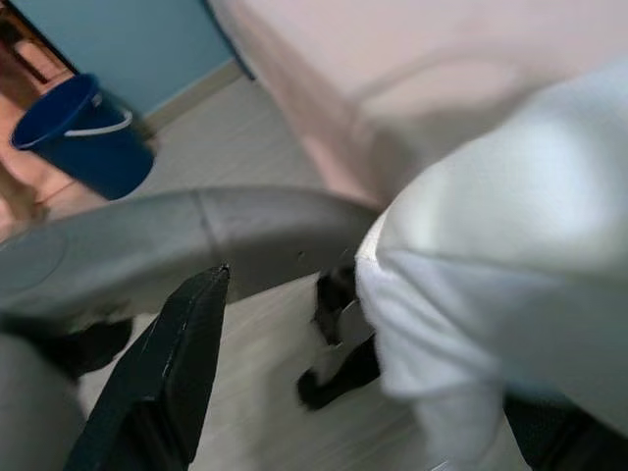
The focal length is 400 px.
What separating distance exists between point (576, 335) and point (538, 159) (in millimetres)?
33

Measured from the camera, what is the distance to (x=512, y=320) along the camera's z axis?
0.253ft

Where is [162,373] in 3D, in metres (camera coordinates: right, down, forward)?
(-0.027, 0.025, 0.071)

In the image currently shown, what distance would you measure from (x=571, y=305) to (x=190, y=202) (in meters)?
0.265

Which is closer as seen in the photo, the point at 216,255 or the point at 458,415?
the point at 458,415

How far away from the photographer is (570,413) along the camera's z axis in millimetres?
67

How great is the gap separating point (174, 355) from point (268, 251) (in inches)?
8.60

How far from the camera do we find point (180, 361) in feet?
0.244

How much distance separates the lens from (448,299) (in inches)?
3.35

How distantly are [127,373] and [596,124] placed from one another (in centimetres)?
9.7

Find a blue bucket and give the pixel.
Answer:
(83, 132)

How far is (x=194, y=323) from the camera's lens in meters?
0.083

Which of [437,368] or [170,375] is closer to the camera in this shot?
[170,375]

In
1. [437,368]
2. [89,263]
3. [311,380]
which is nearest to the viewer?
[437,368]

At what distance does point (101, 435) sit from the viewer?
0.064m

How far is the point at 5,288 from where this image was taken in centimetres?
25.2

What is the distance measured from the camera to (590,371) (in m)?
0.075

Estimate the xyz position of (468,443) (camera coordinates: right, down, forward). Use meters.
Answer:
(0.041, 0.057, 0.107)
